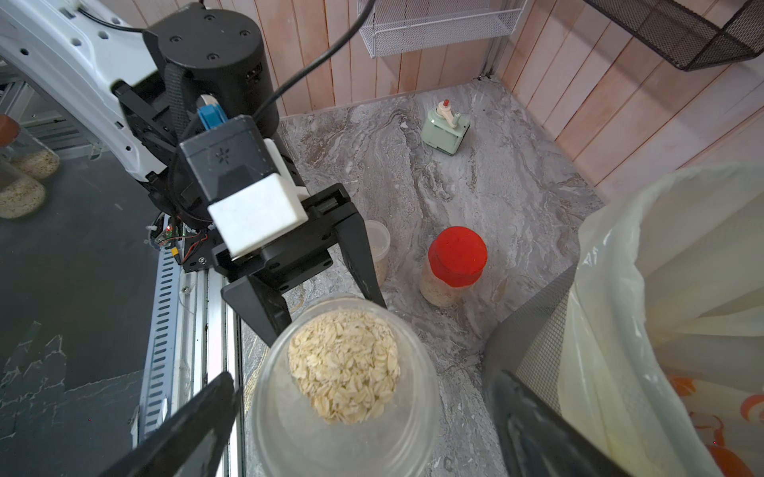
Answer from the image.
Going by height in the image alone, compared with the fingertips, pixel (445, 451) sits lower.
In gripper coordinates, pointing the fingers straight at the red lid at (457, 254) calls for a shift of 4 inches right and 3 inches down.
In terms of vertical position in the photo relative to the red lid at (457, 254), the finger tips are further down.
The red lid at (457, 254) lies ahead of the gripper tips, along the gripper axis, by 9 inches.
